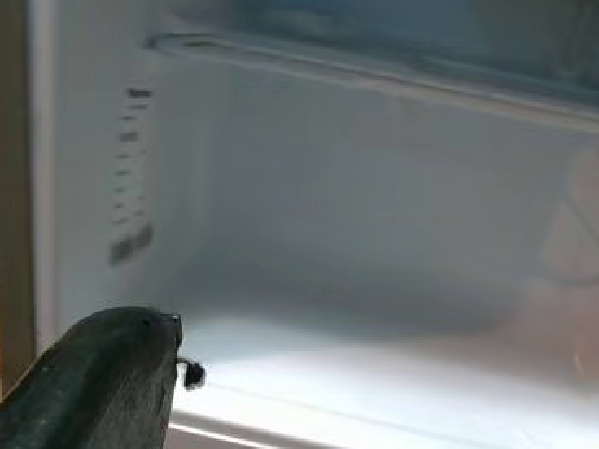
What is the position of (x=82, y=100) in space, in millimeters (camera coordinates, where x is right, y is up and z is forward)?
(-110, 63, 350)

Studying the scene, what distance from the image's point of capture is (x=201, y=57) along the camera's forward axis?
1.416 ft

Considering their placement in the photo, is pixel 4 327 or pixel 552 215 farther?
pixel 552 215

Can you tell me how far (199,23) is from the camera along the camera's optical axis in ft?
1.535

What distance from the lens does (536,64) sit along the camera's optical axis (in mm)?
587

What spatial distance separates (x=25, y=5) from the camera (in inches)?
12.24

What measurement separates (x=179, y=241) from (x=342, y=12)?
0.880 ft

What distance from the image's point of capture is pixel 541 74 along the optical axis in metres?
0.588

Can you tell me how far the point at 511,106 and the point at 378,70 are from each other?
0.324 feet

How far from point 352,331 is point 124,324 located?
1.345ft

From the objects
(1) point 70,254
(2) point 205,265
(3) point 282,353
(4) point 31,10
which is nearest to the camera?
(4) point 31,10

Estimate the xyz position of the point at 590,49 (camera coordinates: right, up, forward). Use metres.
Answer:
(0.253, 0.153, 0.567)

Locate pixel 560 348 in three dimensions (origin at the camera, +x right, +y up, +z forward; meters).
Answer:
(0.199, -0.095, 0.486)

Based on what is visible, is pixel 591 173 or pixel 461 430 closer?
pixel 461 430

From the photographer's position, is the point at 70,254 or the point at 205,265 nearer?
the point at 70,254

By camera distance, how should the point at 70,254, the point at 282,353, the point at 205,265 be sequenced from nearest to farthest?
the point at 70,254 < the point at 282,353 < the point at 205,265

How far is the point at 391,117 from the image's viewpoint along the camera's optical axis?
479 mm

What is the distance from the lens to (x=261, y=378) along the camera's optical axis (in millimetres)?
416

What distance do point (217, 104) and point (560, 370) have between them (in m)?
0.319

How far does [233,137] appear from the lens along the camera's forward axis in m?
0.512

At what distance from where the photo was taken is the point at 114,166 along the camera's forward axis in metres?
0.394

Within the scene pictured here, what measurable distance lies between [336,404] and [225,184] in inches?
8.06

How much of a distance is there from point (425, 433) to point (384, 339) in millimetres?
103
